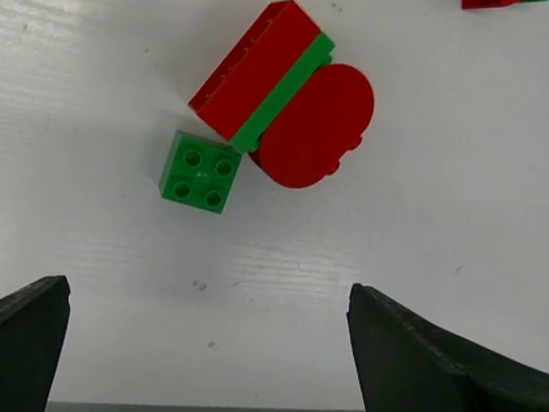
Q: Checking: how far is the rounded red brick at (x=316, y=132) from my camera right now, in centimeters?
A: It's roughly 24.6 cm from the lens.
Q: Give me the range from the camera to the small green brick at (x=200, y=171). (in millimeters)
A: Close to 247 mm.
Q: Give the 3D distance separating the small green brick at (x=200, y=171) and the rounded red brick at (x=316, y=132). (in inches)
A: Just about 2.3 in.
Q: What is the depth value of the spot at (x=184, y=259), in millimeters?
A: About 280 mm from the camera.
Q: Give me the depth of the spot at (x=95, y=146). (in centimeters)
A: Somewhere near 24.8 cm.
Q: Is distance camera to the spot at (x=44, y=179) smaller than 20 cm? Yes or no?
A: no
